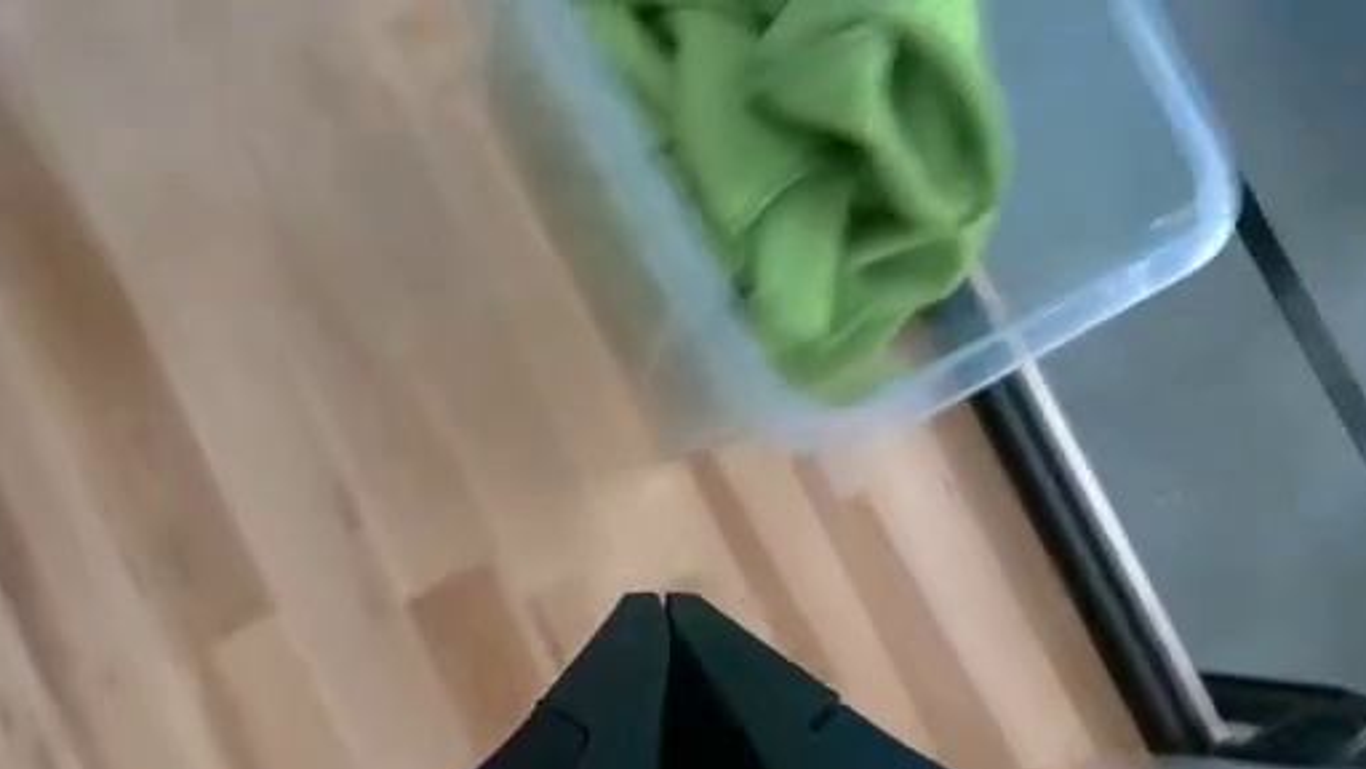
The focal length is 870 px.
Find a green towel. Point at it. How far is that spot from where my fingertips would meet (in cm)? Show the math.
Where the fingertips would meet: at (673, 630), depth ≈ 10.9 cm
Green towel: at (820, 102), depth ≈ 25.0 cm
Forward = object depth − fingertip depth = 25.0 − 10.9 = 14.1 cm
Right of the fingertips ≈ 5.6 cm
Down from the fingertips ≈ -12.9 cm
Total distance = √(forward² + right² + down²) = √(14.1² + 5.6² + (-12.9)²) = 19.9 cm
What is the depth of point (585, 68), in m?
0.24
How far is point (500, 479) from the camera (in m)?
0.37
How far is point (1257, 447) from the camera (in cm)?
151.4
